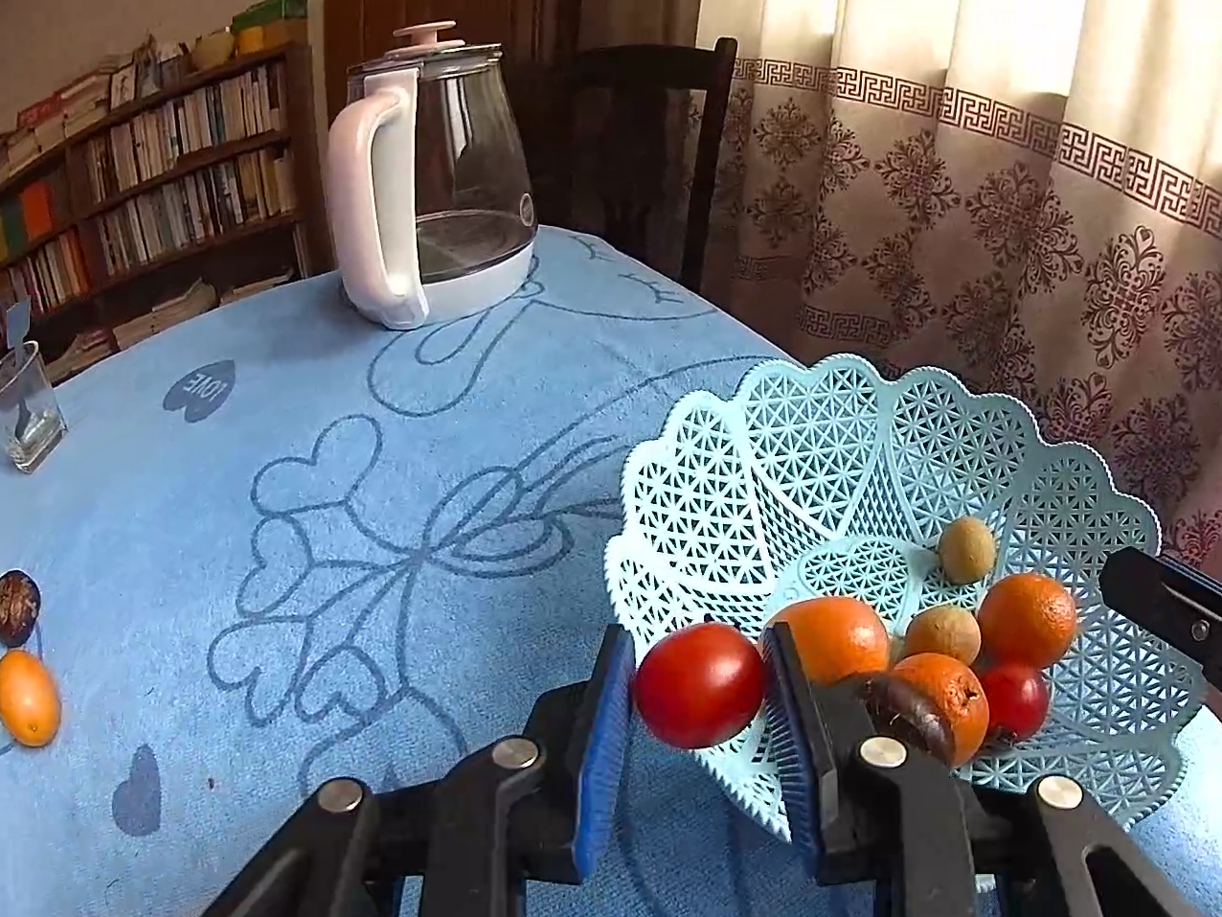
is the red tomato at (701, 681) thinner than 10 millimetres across no
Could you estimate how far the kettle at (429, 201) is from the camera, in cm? Its depth is about 31.5 centimetres.
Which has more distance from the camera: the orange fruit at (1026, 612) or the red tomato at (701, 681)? Farther: the orange fruit
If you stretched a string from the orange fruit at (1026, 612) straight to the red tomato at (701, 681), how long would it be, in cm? approx 13.5 centimetres
